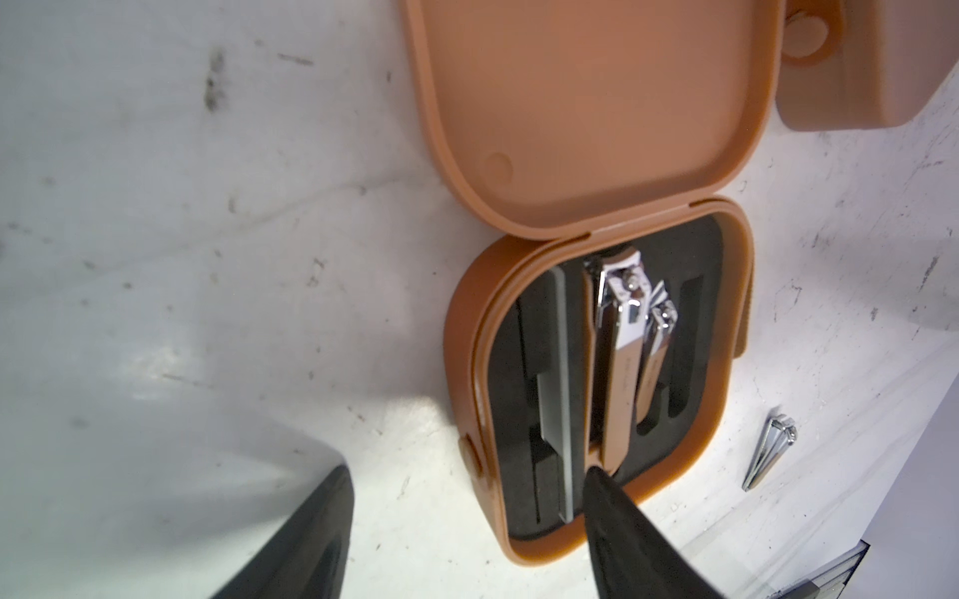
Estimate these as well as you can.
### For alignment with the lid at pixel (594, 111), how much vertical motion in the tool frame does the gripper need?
The lid at pixel (594, 111) is 8.9 centimeters up.

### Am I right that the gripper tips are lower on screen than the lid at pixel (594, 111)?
Yes.

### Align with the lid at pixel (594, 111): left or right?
Pretty sure it's right.

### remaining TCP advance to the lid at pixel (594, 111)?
The lid at pixel (594, 111) is 3.4 centimeters ahead.

